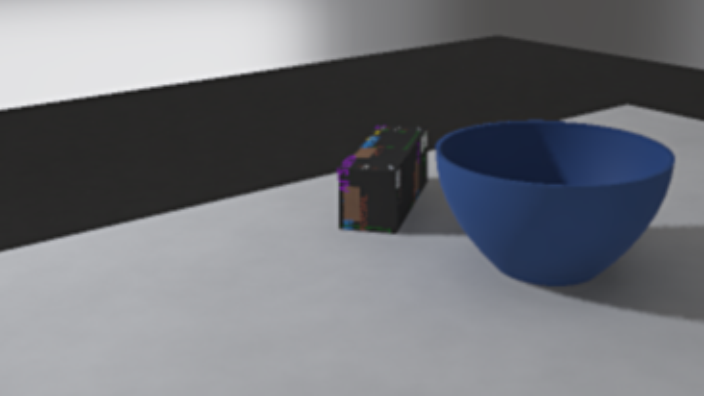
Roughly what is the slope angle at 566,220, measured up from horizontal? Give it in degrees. 74°
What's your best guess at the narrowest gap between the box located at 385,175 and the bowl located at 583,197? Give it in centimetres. 4.4 cm
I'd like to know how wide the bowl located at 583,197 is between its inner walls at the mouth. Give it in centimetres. 15.0 cm
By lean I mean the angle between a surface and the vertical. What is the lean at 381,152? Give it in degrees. 90°
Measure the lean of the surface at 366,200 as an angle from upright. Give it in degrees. 0°
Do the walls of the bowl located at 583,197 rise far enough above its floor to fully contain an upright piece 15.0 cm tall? no
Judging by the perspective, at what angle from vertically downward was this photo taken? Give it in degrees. 71°
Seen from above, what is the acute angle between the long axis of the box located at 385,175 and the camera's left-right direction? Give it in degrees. 75°
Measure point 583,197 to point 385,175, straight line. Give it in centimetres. 18.1 cm
